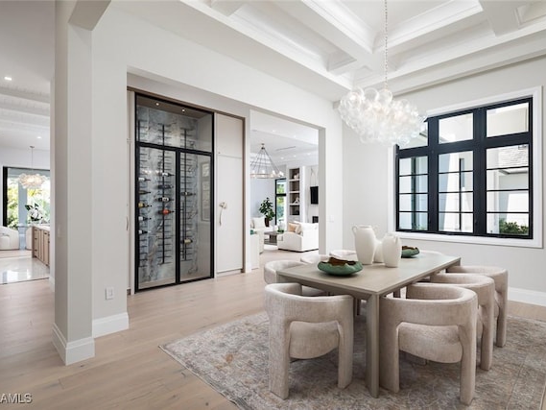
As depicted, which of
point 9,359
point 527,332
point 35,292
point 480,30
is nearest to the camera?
point 9,359

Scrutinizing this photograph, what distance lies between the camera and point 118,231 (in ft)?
9.96

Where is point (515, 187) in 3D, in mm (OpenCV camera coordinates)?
(3200, -228, 4064)

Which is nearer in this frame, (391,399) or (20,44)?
(391,399)

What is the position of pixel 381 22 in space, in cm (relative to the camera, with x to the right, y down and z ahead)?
(130, -218, 369)

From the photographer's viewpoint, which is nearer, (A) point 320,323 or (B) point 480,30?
(A) point 320,323

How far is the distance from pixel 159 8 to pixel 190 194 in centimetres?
283

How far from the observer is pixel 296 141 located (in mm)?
9064

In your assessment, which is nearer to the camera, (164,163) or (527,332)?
(527,332)

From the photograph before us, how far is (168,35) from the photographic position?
328 centimetres

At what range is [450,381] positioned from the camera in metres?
2.15

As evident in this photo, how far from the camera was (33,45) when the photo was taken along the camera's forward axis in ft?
12.8

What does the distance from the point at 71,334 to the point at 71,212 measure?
0.95m

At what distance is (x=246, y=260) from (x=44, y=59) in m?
4.31

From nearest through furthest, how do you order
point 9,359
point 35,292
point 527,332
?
point 9,359 < point 527,332 < point 35,292

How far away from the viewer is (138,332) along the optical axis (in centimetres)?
296

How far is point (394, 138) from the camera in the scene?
10.9 ft

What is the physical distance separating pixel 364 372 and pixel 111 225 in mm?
2573

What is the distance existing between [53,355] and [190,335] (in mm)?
1090

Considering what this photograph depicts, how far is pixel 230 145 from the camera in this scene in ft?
18.3

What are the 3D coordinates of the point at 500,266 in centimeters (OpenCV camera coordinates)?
(301, 81, 408)

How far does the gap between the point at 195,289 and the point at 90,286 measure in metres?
2.18

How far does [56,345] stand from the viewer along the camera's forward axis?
2649 millimetres
